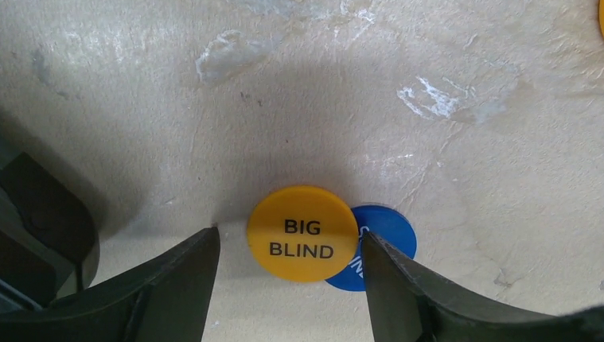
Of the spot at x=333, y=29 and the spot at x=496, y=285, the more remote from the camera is the spot at x=496, y=285.
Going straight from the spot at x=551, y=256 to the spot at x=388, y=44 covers 15 centimetres.
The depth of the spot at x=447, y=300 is 7 centimetres.
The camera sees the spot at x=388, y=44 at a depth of 12 centimetres.
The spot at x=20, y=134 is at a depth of 13 centimetres.
